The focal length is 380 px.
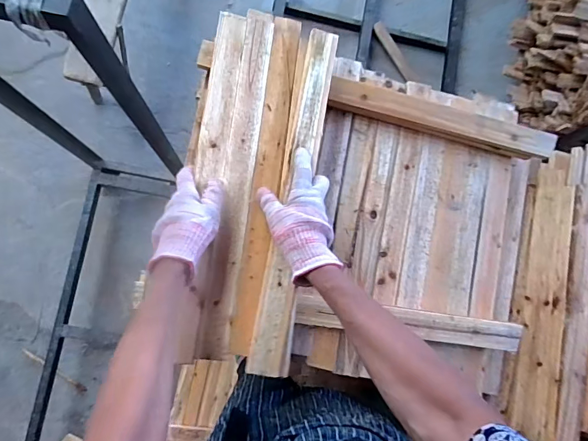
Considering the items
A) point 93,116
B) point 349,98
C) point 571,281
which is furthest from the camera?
point 93,116

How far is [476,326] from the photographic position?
628mm

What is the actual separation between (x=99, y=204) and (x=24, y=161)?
0.406 metres

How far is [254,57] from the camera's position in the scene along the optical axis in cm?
57.2

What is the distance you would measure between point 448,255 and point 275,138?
1.171 feet

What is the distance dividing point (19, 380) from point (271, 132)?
1917 millimetres

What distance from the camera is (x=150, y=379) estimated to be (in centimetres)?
36.7

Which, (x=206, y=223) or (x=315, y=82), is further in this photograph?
(x=315, y=82)

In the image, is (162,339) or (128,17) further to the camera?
(128,17)

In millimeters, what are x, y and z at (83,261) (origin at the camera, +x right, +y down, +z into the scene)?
(-946, 183, 1668)

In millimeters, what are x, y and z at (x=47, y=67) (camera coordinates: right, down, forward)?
(-1159, -720, 1736)

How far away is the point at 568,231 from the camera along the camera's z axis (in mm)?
754

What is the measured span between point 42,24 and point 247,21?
0.347m

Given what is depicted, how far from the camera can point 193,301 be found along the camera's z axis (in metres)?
0.501

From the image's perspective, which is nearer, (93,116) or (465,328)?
(465,328)

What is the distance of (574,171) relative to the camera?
792 mm

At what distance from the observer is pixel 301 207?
0.492 meters

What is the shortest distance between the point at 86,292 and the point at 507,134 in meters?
1.737

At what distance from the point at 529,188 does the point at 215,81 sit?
2.066ft

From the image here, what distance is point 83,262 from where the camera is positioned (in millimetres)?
1686

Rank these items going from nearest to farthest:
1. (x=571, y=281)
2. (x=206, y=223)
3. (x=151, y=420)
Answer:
(x=151, y=420)
(x=206, y=223)
(x=571, y=281)

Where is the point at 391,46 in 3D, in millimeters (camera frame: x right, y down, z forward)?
(499, -904, 2031)

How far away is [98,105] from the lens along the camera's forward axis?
5.877ft
